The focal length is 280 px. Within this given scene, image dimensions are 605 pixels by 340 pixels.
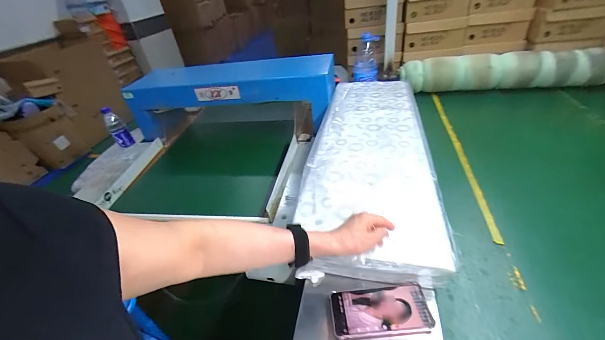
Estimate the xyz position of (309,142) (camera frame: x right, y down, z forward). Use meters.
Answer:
(0.029, -0.109, 1.093)

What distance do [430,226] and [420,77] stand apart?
917 millimetres

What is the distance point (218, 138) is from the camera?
55.92 inches

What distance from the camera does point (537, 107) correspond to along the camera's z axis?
1.148 metres

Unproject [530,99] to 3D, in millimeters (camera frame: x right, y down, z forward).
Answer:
(968, -302, 1183)

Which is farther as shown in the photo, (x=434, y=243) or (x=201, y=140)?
(x=201, y=140)

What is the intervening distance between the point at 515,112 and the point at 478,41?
16.26 inches

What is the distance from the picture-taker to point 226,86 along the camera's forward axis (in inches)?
41.48

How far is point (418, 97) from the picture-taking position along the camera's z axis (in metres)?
1.276

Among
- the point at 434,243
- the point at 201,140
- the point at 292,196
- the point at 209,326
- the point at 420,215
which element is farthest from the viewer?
the point at 201,140

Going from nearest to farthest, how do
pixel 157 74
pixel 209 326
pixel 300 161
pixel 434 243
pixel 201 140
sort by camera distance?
pixel 434 243
pixel 209 326
pixel 300 161
pixel 157 74
pixel 201 140

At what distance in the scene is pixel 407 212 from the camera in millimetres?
579

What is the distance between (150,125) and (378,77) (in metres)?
1.064

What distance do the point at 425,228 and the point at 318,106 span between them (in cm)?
63.5

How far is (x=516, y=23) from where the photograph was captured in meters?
1.295

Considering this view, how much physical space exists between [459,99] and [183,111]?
4.475 feet

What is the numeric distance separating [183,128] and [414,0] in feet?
4.317

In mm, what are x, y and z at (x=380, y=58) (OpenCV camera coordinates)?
(373, -536, 1331)

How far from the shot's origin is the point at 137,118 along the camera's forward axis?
47.11 inches

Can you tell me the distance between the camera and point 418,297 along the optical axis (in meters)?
0.487

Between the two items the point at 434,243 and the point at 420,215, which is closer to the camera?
the point at 434,243

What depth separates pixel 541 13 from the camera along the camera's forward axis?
3.876 ft

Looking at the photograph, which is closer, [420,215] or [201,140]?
[420,215]
